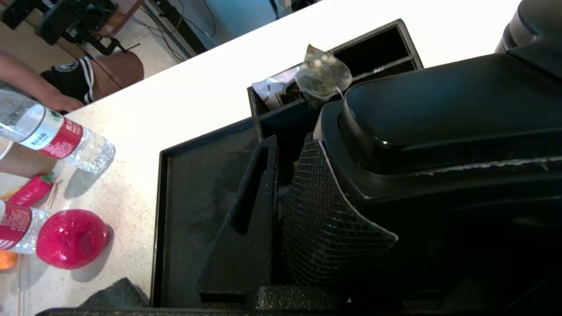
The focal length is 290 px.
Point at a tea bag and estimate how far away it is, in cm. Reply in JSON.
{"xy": [322, 74], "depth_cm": 24.9}
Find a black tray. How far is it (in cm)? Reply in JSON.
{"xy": [193, 206], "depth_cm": 38.2}
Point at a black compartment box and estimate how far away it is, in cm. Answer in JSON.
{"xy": [377, 48], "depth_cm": 26.8}
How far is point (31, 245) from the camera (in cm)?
41.3
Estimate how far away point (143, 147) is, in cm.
47.9
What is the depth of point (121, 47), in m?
1.04
